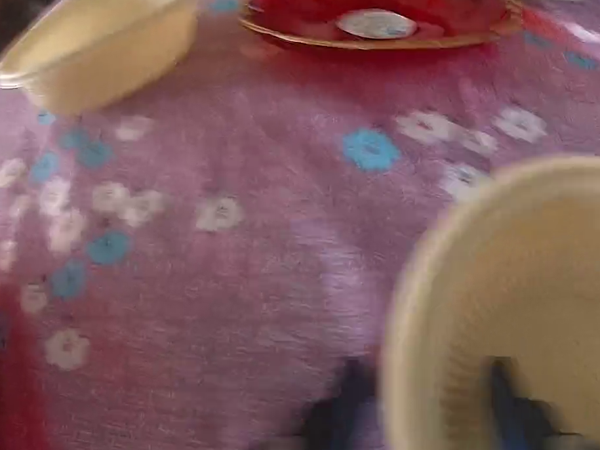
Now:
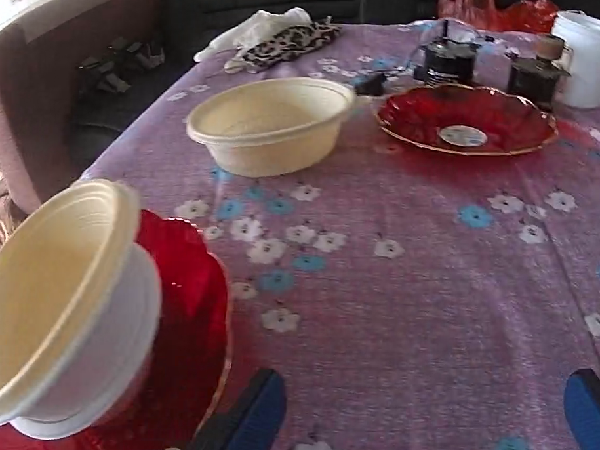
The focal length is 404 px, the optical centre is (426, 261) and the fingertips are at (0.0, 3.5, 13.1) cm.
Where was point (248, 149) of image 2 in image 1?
[59, 74]
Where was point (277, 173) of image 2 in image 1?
[99, 103]
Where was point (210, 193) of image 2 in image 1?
[32, 146]
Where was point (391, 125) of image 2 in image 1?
[264, 13]
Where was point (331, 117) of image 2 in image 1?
[165, 7]
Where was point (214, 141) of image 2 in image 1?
[32, 71]
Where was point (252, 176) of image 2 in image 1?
[72, 111]
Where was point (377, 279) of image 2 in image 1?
[194, 274]
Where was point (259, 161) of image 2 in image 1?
[67, 89]
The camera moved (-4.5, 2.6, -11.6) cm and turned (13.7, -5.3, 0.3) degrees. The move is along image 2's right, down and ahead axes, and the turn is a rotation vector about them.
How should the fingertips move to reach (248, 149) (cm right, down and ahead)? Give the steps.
Same point in image 1: (59, 74)
Lens distortion: too large to triangulate
Depth ≈ 26.4 cm
Right of the camera ≈ -12.8 cm
Down from the camera ≈ -8.1 cm
Offset = (right, down, depth) − fingertips = (-12.8, -8.1, 26.4) − (0.0, 3.5, 13.1) = (-12.8, -11.6, 13.3) cm
Is that point where the fingertips would close? no
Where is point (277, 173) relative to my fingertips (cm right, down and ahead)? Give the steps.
Same point in image 1: (99, 103)
Lens distortion: too large to triangulate
Depth ≈ 29.7 cm
Right of the camera ≈ -11.7 cm
Down from the camera ≈ -7.0 cm
Offset = (right, down, depth) − fingertips = (-11.7, -7.0, 29.7) − (0.0, 3.5, 13.1) = (-11.7, -10.5, 16.6) cm
Is that point where the fingertips would close? no
